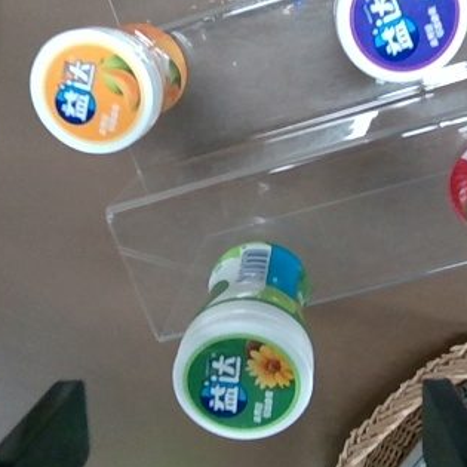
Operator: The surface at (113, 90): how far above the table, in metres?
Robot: around 0.171 m
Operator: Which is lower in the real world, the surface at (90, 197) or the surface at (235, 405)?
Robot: the surface at (90, 197)
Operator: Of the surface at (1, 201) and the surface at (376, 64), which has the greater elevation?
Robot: the surface at (376, 64)
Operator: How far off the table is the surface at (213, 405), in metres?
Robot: around 0.228 m
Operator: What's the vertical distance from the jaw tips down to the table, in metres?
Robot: around 0.286 m
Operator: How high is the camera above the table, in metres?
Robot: around 0.418 m
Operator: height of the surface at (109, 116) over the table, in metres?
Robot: around 0.171 m
